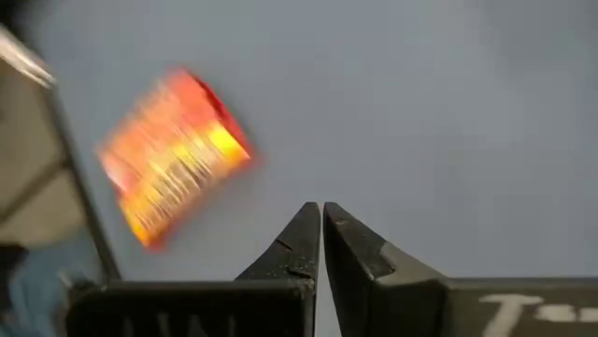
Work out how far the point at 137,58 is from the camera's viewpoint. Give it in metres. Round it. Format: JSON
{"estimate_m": 0.32}
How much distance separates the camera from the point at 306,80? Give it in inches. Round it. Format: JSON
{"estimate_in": 10}
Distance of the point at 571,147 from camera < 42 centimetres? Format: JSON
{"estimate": true}
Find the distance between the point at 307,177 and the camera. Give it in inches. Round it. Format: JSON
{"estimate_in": 9}
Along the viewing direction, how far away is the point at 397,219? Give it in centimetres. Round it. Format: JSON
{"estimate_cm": 21}
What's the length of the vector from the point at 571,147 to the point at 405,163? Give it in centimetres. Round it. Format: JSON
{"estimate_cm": 10}
